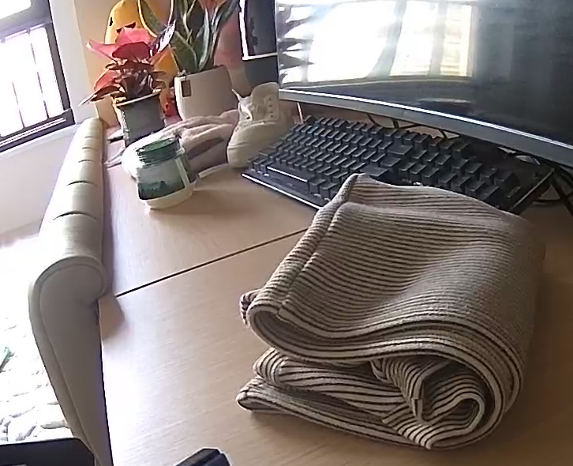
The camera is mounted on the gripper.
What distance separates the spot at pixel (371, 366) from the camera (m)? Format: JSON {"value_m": 0.297}
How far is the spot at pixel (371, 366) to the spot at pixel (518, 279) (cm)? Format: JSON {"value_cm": 9.5}
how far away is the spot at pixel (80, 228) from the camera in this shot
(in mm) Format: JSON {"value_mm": 675}
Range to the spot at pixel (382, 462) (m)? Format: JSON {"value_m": 0.276}
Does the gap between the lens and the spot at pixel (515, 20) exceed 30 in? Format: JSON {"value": false}
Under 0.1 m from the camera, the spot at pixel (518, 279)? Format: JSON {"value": false}
